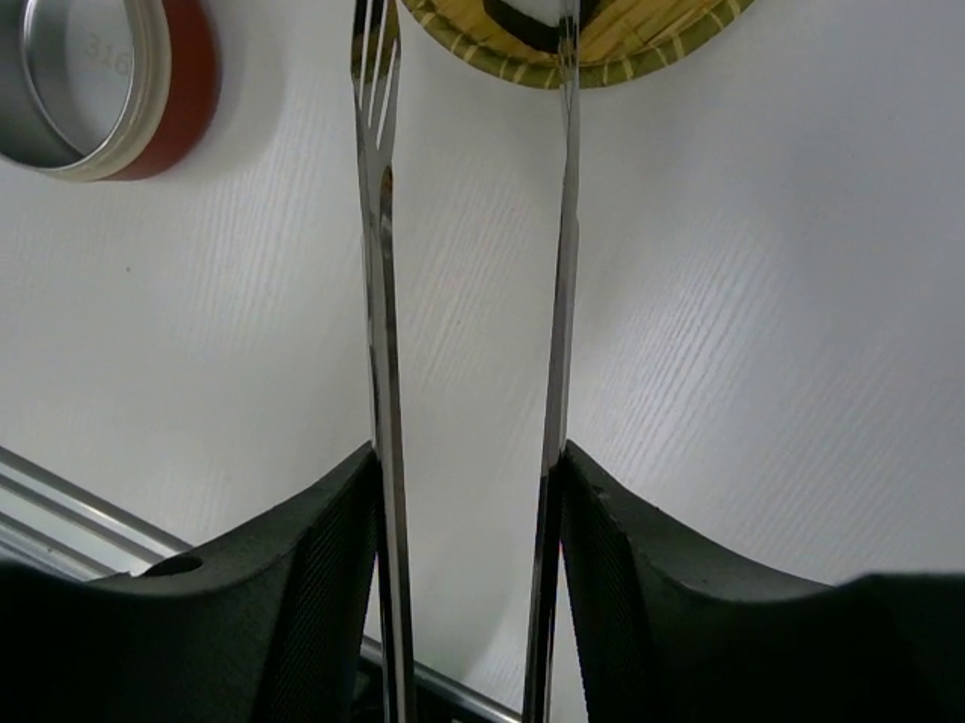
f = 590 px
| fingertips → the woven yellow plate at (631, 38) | 7 inches |
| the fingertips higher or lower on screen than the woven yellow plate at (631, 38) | lower |
